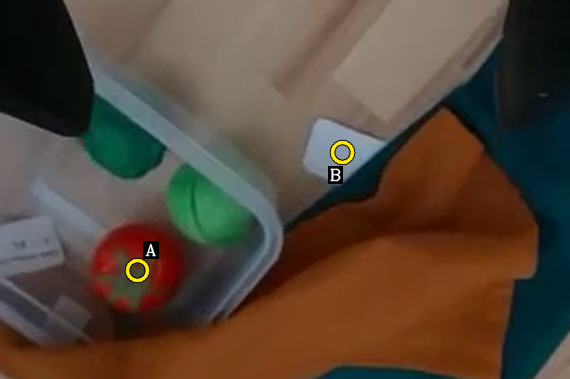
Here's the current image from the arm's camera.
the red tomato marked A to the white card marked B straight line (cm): 13.8
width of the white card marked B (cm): 3.6
